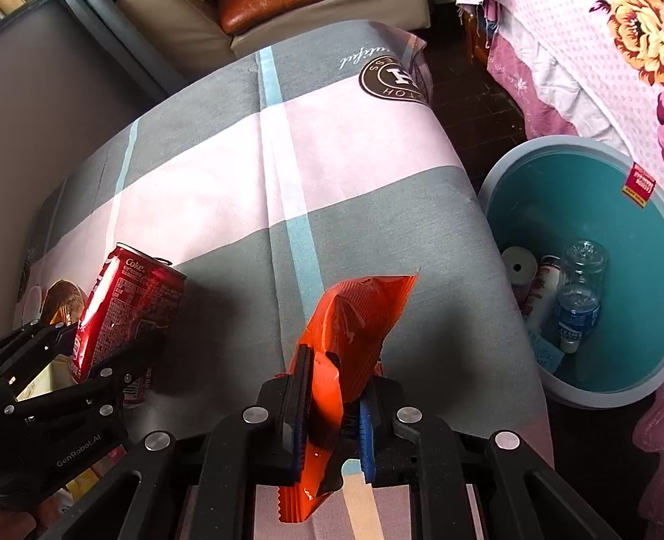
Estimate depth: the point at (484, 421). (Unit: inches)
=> I'd estimate 5.1 inches.
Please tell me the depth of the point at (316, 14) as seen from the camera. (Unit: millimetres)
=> That's 710 millimetres.
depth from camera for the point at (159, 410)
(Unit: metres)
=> Around 0.186 metres.
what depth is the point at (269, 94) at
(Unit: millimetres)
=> Estimated at 272 millimetres.
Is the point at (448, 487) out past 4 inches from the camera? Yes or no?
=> No.
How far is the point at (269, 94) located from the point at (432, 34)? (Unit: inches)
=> Straight line: 44.1 inches.
